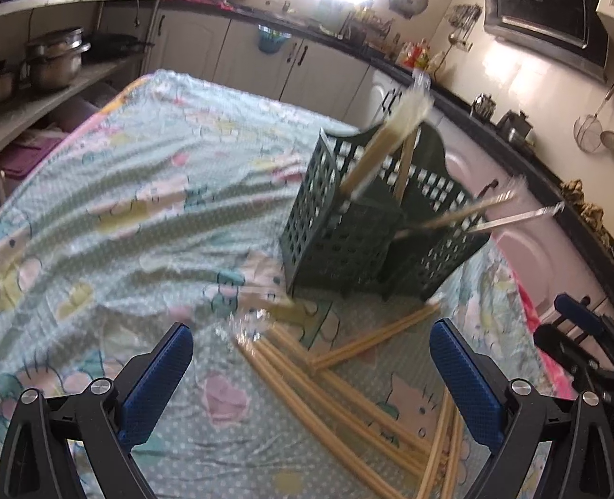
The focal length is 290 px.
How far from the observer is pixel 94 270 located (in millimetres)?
186

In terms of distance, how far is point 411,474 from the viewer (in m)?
0.165

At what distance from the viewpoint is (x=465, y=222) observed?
271 mm

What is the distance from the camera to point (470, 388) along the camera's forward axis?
0.075 meters

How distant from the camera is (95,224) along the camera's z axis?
212mm

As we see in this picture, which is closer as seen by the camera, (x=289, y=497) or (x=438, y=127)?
(x=289, y=497)

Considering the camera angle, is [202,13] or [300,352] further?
[202,13]

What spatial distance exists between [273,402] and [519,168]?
0.717m

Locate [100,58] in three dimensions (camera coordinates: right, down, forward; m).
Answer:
(-0.976, -0.896, 0.890)

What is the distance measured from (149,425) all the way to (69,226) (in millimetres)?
221

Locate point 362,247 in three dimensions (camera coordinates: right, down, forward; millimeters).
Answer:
(44, -2, 231)

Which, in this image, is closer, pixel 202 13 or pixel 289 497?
pixel 289 497

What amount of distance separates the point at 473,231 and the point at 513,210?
1.626 feet

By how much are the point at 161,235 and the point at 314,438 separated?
0.673 feet

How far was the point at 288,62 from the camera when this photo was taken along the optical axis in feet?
4.468

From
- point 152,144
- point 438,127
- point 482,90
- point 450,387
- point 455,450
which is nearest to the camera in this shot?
point 450,387

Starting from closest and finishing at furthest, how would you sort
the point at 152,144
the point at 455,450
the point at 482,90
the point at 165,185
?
the point at 455,450
the point at 165,185
the point at 152,144
the point at 482,90

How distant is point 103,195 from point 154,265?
0.103m

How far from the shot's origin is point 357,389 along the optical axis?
20.7cm

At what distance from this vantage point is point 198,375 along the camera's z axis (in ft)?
0.564

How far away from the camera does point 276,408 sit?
0.578ft

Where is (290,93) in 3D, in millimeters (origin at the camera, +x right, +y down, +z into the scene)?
(-96, -891, 1503)

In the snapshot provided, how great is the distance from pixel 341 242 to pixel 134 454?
20.8 cm
